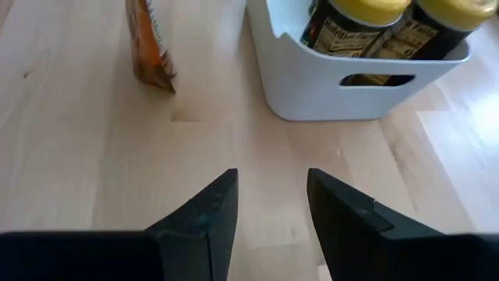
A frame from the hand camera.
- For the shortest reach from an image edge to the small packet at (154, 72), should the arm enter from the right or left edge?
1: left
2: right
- 1
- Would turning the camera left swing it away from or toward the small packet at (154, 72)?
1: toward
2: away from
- 1
